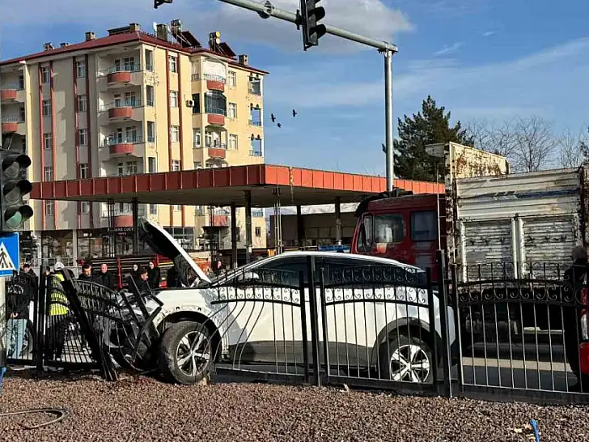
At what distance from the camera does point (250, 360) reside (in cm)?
976

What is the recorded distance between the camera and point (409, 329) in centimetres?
894

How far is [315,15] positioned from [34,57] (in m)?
62.3

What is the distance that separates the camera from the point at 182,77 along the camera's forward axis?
6988 cm

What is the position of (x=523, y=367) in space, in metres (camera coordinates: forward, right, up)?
(8.02, 2.18, -1.39)

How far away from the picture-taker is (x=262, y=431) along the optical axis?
706 centimetres

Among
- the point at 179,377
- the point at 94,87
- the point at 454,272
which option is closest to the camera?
the point at 454,272

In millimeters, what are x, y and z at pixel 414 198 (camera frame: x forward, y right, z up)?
(16708, 2375, 440)

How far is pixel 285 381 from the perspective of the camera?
924 centimetres

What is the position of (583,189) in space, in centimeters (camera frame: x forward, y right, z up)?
(1444, 496, 53)

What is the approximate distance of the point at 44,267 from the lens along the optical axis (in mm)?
11142

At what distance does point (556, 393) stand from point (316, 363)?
99.5 inches

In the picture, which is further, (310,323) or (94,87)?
(94,87)

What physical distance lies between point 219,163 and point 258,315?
62554mm

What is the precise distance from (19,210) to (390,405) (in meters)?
5.86

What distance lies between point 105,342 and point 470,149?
1006 cm

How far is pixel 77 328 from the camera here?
1045 centimetres

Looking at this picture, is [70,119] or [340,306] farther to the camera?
[70,119]

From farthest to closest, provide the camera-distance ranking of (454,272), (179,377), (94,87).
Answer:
(94,87), (179,377), (454,272)

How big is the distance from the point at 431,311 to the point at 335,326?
46.0 inches

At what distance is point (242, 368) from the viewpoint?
9.76 metres

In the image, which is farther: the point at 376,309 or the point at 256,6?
the point at 256,6

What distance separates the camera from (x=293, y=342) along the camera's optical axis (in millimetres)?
9374
